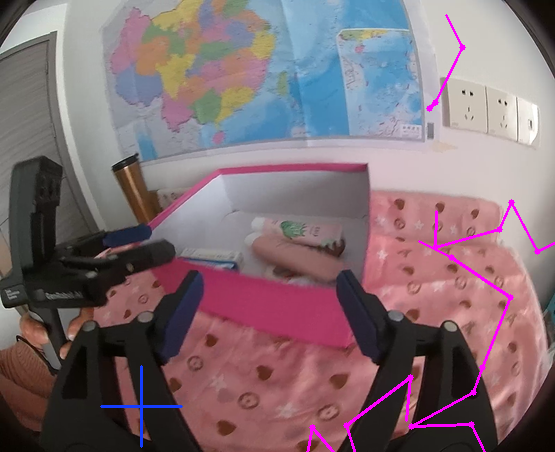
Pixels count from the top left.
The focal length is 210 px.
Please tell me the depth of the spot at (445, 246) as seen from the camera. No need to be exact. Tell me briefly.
0.26 m or so.

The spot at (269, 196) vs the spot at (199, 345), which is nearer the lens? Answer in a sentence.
The spot at (199, 345) is nearer.

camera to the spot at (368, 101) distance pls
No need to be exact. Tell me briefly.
Roughly 0.28 m.

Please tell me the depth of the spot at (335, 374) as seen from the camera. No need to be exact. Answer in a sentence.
It's roughly 0.16 m from the lens.

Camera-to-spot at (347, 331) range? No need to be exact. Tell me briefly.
0.16 m, roughly.

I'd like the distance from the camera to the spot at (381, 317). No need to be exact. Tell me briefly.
Maybe 0.06 m.

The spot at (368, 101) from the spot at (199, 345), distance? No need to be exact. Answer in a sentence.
It's about 0.42 m.

